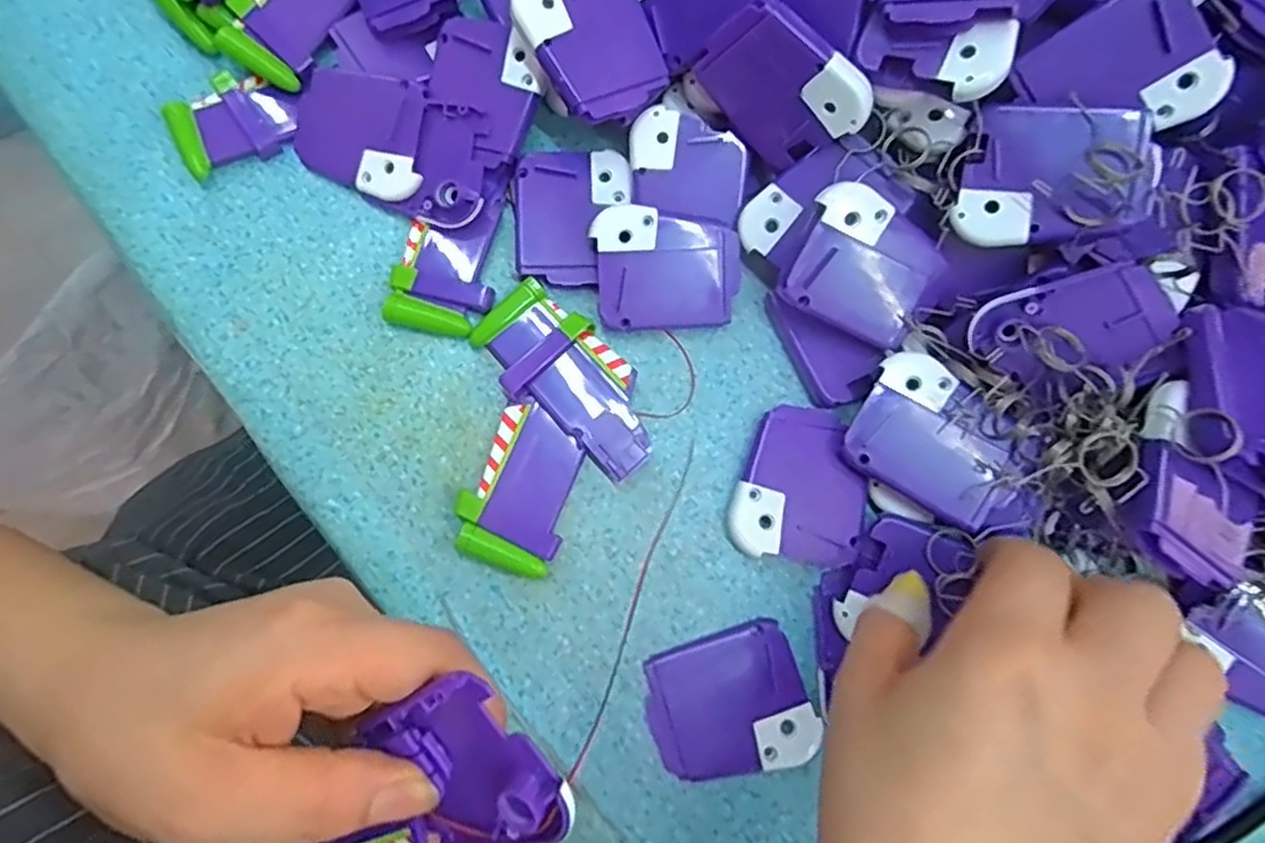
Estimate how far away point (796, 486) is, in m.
0.29
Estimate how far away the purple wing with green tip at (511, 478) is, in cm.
29.1
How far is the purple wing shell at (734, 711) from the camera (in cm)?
27.7
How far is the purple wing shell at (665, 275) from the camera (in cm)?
30.4
